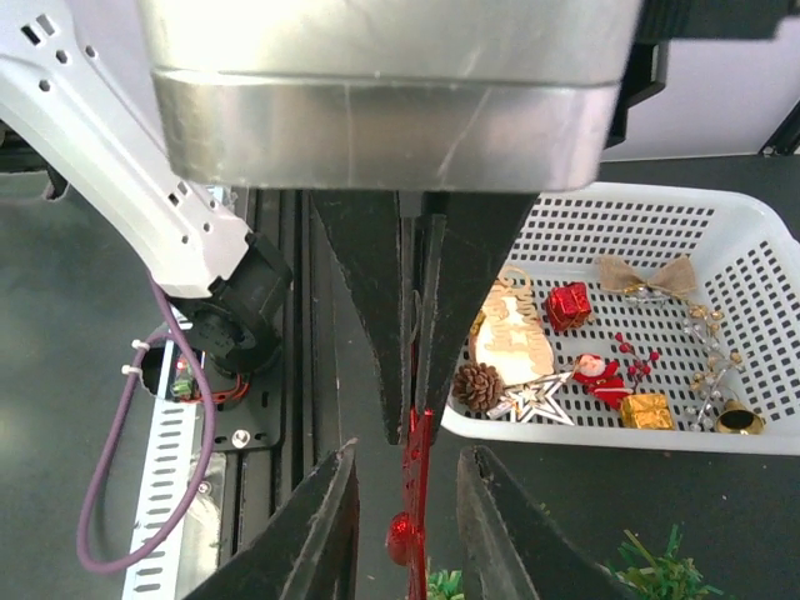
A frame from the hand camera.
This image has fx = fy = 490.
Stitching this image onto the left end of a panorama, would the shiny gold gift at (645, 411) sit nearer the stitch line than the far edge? Yes
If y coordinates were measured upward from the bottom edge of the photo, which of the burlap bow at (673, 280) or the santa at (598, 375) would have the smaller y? The santa
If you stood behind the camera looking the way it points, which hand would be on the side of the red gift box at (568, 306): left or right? Right
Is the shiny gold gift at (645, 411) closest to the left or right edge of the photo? Right
